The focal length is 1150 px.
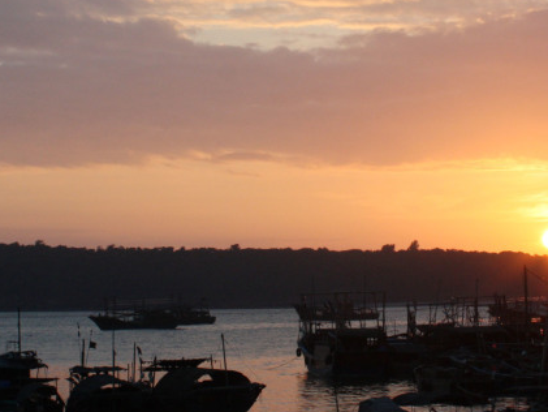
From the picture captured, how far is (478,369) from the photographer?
73.1m

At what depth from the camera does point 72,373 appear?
265 ft

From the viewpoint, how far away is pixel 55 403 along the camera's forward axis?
2730 inches

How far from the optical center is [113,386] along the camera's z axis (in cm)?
6915

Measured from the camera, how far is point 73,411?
68547mm

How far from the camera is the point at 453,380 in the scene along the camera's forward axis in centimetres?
7067

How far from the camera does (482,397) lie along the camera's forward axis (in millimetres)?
65627
